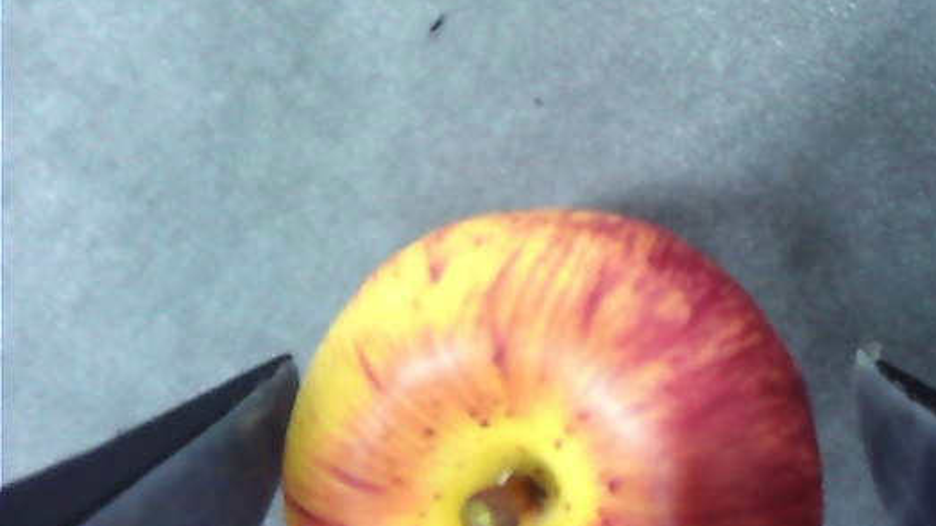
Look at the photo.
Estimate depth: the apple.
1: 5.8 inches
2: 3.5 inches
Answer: 2: 3.5 inches
